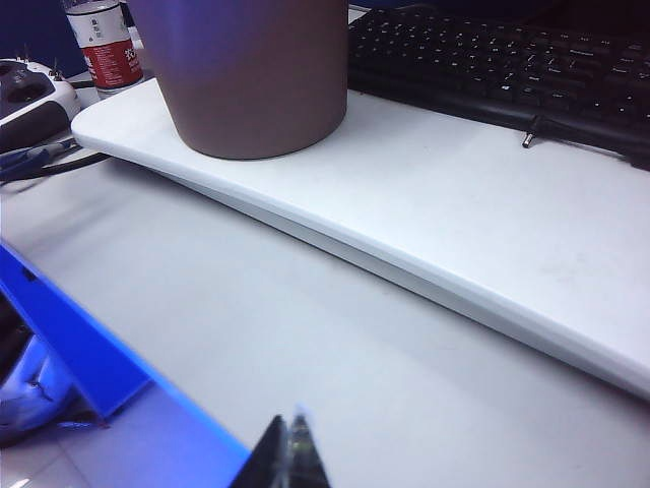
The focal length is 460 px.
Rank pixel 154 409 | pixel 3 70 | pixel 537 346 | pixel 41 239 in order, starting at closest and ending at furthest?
1. pixel 537 346
2. pixel 41 239
3. pixel 3 70
4. pixel 154 409

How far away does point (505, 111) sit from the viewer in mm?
403

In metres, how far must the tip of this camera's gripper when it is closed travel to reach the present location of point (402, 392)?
0.199

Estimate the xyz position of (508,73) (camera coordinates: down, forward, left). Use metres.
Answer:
(-0.155, 0.426, -0.163)

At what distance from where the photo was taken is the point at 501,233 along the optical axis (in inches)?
12.16

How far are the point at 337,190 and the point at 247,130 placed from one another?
9.3cm

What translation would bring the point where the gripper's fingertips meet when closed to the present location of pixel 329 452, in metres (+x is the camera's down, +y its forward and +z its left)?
(0.079, 0.161, -0.008)

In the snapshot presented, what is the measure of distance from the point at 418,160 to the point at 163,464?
1014 millimetres

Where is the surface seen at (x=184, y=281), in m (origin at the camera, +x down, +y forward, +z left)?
(0.031, 0.366, 0.116)

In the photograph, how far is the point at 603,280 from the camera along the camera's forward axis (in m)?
0.272

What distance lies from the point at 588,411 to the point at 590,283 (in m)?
0.073

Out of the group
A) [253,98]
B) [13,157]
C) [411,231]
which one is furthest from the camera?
[13,157]

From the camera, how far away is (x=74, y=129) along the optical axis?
1.554ft

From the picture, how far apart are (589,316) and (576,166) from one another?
0.494 feet

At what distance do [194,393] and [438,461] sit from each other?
0.150 m

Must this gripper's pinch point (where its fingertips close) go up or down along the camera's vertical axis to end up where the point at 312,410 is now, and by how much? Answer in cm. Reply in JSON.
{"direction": "down", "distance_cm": 6.3}

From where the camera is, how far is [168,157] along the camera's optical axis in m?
0.417

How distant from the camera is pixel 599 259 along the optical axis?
284mm

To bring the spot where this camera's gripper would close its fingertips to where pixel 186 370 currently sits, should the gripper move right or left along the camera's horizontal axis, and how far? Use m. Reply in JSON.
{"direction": "left", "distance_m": 0.086}

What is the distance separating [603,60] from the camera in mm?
416

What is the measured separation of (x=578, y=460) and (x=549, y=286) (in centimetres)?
9.3

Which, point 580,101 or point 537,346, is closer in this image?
point 537,346

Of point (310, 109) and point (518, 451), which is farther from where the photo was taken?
point (310, 109)

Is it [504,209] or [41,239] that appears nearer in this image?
[504,209]

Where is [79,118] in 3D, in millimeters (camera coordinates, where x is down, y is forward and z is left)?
(-131, 491, 265)

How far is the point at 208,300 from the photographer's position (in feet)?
1.142

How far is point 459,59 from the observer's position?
1.494ft
